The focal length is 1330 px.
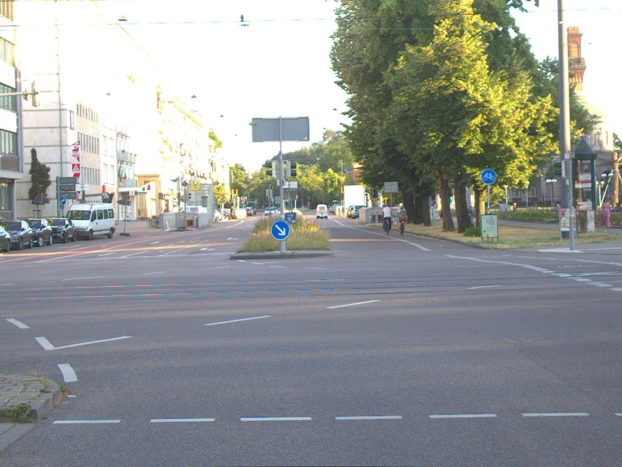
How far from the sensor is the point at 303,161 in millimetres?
46171

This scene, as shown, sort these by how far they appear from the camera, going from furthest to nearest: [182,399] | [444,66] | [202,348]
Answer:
[444,66] → [202,348] → [182,399]

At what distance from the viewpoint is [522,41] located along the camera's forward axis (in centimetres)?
6794

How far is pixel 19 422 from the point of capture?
32.0ft

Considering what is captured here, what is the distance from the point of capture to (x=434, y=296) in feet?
71.2

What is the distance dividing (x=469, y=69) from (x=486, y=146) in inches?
135

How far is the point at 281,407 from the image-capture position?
10712 mm

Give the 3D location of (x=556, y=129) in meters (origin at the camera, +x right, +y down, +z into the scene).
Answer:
(11.22, -4.74, 60.98)

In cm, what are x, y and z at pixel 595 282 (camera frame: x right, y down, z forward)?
(515, 88, 2413)

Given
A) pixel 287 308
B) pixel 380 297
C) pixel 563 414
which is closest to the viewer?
pixel 563 414

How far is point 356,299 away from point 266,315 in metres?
2.88

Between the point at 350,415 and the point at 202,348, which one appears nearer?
the point at 350,415

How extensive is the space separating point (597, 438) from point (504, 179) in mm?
43299

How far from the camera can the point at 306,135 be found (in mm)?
46158

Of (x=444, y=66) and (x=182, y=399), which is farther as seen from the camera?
(x=444, y=66)

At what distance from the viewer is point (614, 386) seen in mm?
11861

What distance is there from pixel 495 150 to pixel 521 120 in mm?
2411

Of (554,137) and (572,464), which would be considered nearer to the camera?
(572,464)

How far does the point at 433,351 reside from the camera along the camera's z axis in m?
14.5

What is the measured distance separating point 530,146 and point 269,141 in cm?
1923

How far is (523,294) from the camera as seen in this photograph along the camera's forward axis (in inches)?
858

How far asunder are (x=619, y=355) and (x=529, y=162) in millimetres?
46278

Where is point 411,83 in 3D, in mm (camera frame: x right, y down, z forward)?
(4917, -7294, 65288)
